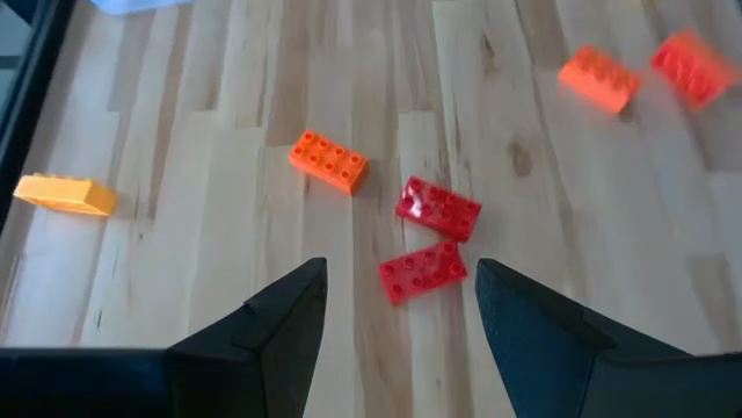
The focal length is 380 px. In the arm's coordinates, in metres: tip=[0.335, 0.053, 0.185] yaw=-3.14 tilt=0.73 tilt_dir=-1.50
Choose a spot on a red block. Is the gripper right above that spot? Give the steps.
Red block: at (429, 204)
Spot straight below the gripper: (403, 331)
Gap right in the picture ~ 0.023 m
Gap up in the picture ~ 0.096 m
Picture right, in the arm's axes = (cos(yaw), sin(yaw)) = (cos(-3.14), sin(-3.14)) = (-1.000, -0.002)
Picture up, in the arm's axes = (-sin(yaw), cos(yaw)) = (0.002, -1.000)
Move = gap right * picture right + gap up * picture up = 0.023 * (-1.000, -0.002) + 0.096 * (0.002, -1.000) = (-0.023, -0.096) m
Goal = tip + move = (0.335, 0.053) + (-0.023, -0.096) = (0.312, -0.043) m
Distance to move = sqrt((-0.023)**2 + (-0.096)**2) = 0.099 m
Lined up (within 0.02 m)? 0.099 >= 0.02, so no
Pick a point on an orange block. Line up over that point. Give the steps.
Orange block: at (328, 161)
Spot straight below the gripper: (403, 331)
Gap right in the picture ~ -0.061 m
Gap up in the picture ~ 0.138 m
Picture right, in the arm's axes = (cos(yaw), sin(yaw)) = (cos(-3.14), sin(-3.14)) = (-1.000, -0.002)
Picture up, in the arm's axes = (-sin(yaw), cos(yaw)) = (0.002, -1.000)
Move = gap right * picture right + gap up * picture up = -0.061 * (-1.000, -0.002) + 0.138 * (0.002, -1.000) = (0.061, -0.138) m
Goal = tip + move = (0.335, 0.053) + (0.061, -0.138) = (0.396, -0.085) m
Distance to move = sqrt(0.061**2 + (-0.138)**2) = 0.151 m
Lined up before the move (within 0.02 m)? 0.151 >= 0.02, so no
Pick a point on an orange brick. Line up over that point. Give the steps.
Orange brick: at (60, 193)
Spot straight below the gripper: (403, 331)
Gap right in the picture ~ -0.285 m
Gap up in the picture ~ 0.109 m
Picture right, in the arm's axes = (cos(yaw), sin(yaw)) = (cos(-3.14), sin(-3.14)) = (-1.000, -0.002)
Picture up, in the arm's axes = (-sin(yaw), cos(yaw)) = (0.002, -1.000)
Move = gap right * picture right + gap up * picture up = -0.285 * (-1.000, -0.002) + 0.109 * (0.002, -1.000) = (0.285, -0.108) m
Goal = tip + move = (0.335, 0.053) + (0.285, -0.108) = (0.620, -0.055) m
Distance to move = sqrt(0.285**2 + (-0.108)**2) = 0.305 m
Lined up before the move (within 0.02 m)? 0.305 >= 0.02, so no
